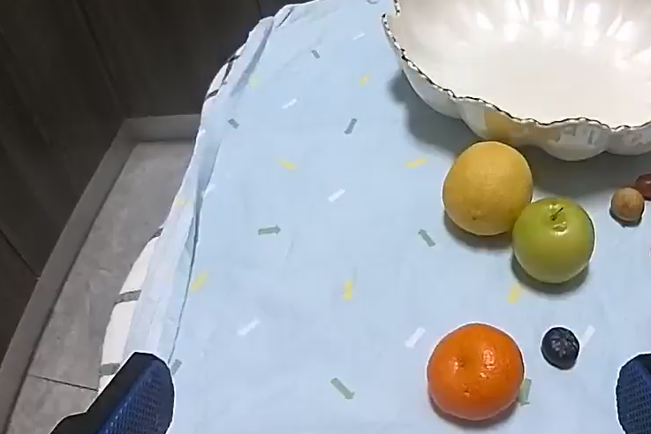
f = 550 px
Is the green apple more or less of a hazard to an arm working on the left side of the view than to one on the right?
Less.

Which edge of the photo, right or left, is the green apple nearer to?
Right.

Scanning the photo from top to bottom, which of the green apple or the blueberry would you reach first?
The green apple.

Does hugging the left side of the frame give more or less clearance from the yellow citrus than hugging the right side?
More.

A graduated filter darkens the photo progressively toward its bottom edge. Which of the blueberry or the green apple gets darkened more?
The blueberry.

